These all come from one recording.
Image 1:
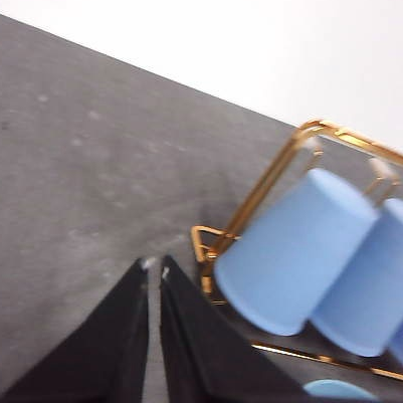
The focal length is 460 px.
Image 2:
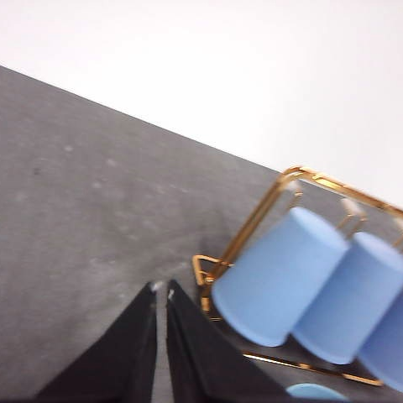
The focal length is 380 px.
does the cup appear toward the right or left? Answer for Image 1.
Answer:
right
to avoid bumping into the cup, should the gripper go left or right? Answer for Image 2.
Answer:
left
